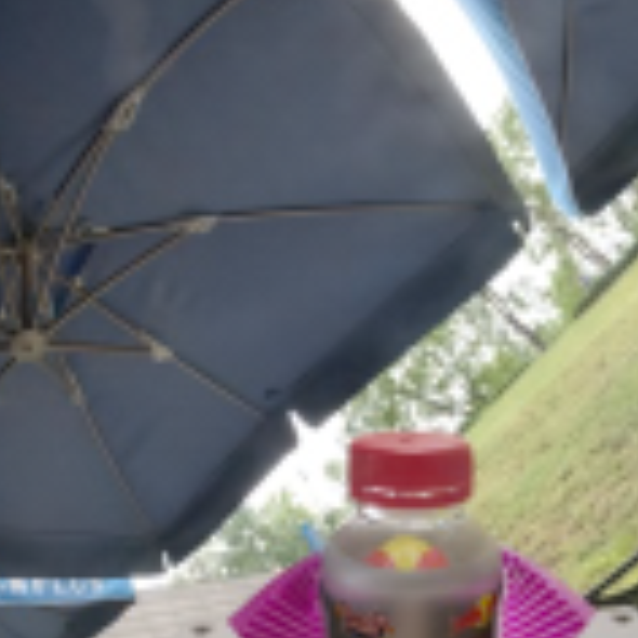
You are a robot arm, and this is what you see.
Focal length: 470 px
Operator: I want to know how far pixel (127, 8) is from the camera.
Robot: roughly 955 mm
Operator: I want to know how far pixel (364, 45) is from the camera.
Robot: roughly 1223 mm
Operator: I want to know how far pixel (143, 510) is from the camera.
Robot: roughly 2229 mm
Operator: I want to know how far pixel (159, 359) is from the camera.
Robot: roughly 1773 mm
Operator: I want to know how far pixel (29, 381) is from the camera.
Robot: roughly 1565 mm
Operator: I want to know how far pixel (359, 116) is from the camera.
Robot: roughly 1391 mm
